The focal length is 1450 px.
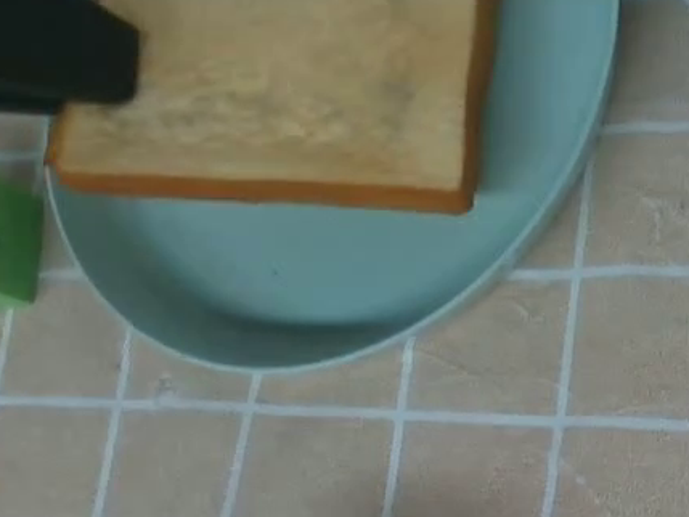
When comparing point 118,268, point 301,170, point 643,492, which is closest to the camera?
point 643,492

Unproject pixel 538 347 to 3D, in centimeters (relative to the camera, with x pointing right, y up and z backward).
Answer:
(5.0, -2.3, -37.9)

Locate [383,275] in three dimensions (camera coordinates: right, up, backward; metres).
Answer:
(0.011, -0.005, -0.409)

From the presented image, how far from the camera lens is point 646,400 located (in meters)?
0.358

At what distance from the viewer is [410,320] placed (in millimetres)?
393

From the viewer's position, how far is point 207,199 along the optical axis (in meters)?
0.407

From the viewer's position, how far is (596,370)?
14.49 inches

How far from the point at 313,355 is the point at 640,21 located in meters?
0.126

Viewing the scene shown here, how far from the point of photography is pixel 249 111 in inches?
15.61

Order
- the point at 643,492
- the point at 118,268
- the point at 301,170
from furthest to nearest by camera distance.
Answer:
the point at 118,268
the point at 301,170
the point at 643,492

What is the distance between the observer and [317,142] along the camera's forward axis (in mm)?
384

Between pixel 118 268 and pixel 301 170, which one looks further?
pixel 118 268

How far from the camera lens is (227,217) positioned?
0.444 m

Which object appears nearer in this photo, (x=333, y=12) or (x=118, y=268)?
(x=333, y=12)

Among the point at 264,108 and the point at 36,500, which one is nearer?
the point at 264,108

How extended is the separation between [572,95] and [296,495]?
0.435 ft

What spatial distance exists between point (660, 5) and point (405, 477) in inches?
5.69

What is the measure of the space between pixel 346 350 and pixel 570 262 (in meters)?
0.064

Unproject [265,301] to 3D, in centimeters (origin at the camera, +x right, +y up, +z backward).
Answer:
(-2.2, -1.2, -42.8)

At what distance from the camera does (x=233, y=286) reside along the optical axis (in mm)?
435

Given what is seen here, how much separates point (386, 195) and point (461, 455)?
71mm

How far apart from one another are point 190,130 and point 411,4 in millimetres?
70

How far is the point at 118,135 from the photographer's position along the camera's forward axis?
1.358 feet
